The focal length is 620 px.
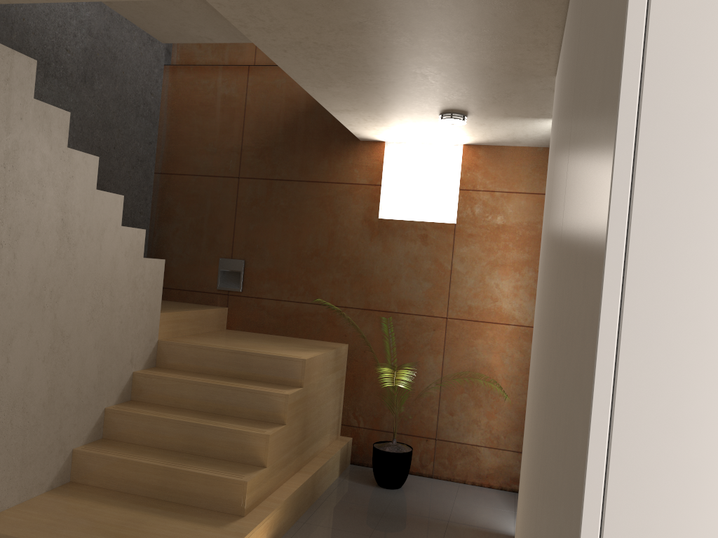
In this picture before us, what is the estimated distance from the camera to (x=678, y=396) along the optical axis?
0.64 m

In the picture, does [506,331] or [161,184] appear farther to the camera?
[161,184]

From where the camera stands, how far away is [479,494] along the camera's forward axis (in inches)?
174

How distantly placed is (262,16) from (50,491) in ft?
8.62

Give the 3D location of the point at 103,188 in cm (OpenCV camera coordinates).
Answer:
(-193, -61, 471)

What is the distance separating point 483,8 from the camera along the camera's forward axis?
231cm

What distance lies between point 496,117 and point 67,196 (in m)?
2.49

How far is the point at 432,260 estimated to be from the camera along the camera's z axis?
4.71 m

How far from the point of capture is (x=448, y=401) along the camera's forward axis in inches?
183

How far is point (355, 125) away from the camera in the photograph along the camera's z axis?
4.37 meters

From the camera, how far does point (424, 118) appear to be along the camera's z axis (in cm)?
400

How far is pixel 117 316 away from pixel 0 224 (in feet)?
3.38

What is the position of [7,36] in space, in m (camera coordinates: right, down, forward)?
(-2.12, -1.40, 3.74)

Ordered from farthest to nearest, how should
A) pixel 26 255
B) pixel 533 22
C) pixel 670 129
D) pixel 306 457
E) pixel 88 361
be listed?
1. pixel 306 457
2. pixel 88 361
3. pixel 26 255
4. pixel 533 22
5. pixel 670 129

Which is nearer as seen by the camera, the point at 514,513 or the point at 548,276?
the point at 548,276

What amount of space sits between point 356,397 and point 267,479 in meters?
1.49

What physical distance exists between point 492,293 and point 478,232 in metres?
0.47

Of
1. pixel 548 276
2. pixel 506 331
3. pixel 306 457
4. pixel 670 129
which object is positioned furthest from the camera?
pixel 506 331

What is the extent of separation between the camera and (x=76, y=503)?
3150 millimetres

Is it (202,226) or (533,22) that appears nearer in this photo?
(533,22)

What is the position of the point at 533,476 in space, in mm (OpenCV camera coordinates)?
(486, 580, 1735)

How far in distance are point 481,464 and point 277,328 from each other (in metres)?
1.88

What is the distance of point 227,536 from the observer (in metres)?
2.93
